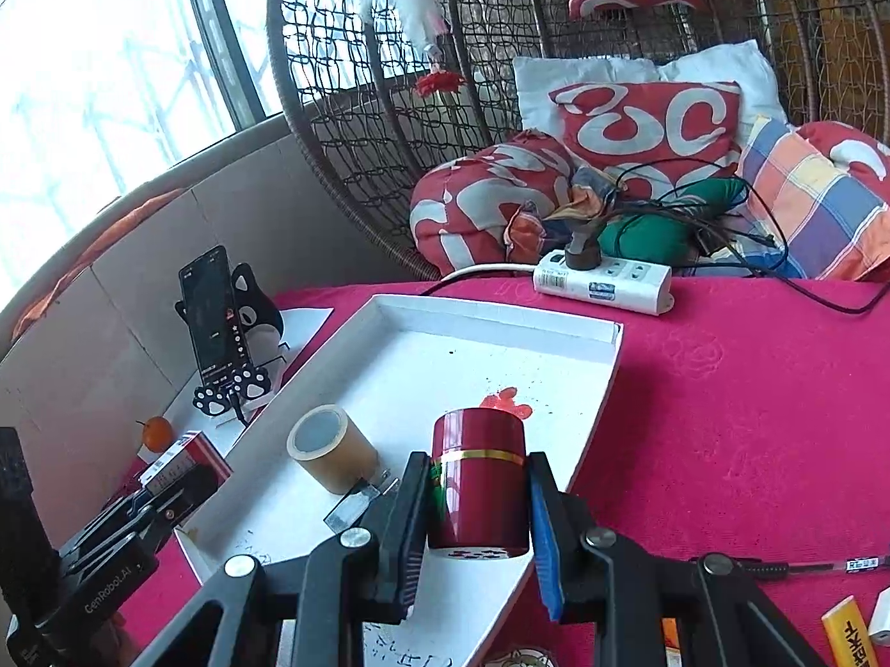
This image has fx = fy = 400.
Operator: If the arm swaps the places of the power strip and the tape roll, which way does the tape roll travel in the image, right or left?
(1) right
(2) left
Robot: (1)
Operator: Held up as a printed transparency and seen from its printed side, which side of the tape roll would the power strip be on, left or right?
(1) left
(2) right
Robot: (2)
